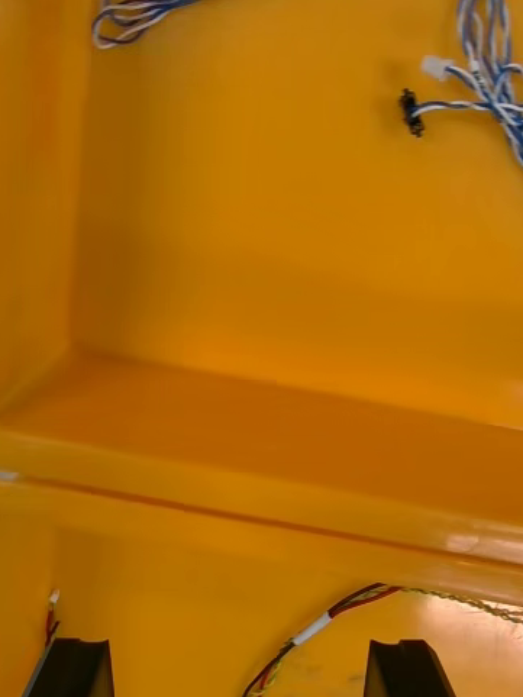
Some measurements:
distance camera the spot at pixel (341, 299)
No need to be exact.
Maybe 9 in.
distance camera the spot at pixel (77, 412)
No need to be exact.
Maybe 8 in.
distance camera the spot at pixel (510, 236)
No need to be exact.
Maybe 8 in.
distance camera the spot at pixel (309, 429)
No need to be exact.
Maybe 8 in.
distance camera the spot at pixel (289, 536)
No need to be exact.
Maybe 7 in.
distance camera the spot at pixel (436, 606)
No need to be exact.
Maybe 11 in.
